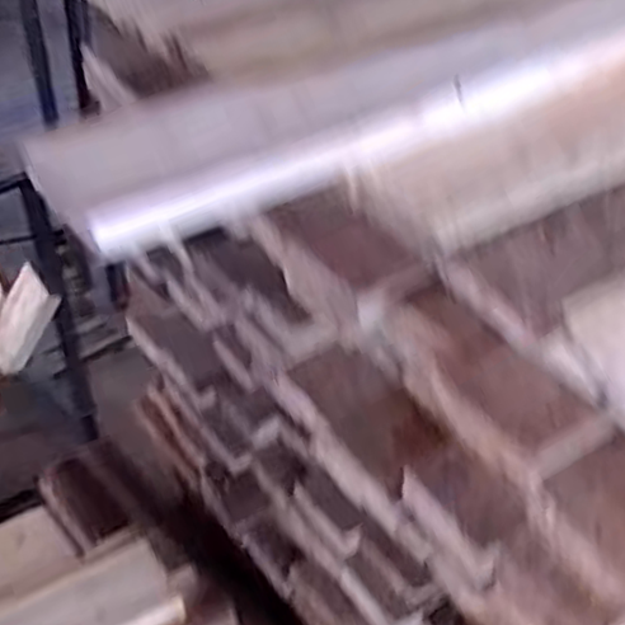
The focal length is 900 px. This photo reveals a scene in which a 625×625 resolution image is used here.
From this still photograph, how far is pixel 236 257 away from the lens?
0.53 meters

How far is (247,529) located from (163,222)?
38.0 cm

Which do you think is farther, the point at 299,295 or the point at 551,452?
the point at 299,295

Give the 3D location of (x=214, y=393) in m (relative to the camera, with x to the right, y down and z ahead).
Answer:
(-0.067, 0.055, 0.625)

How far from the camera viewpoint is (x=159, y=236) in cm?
30.8

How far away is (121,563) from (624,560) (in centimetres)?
35.5

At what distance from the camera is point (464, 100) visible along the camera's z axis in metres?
0.35

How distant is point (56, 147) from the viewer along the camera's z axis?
0.33m

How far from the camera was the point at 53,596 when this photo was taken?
54.7cm

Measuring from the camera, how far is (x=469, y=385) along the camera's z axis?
1.095ft

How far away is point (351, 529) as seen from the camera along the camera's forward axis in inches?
20.58

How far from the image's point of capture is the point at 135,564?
553mm

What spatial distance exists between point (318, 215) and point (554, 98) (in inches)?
4.27

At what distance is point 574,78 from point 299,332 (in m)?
0.18

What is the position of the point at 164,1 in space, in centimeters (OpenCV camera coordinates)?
(-10.8, -22.8, 65.5)

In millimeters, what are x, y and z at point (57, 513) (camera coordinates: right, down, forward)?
(-197, 155, 712)

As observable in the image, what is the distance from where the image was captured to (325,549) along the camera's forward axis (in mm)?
537

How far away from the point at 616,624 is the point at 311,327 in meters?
0.20

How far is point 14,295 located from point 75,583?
52.2cm

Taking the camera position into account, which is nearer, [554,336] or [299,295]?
[554,336]
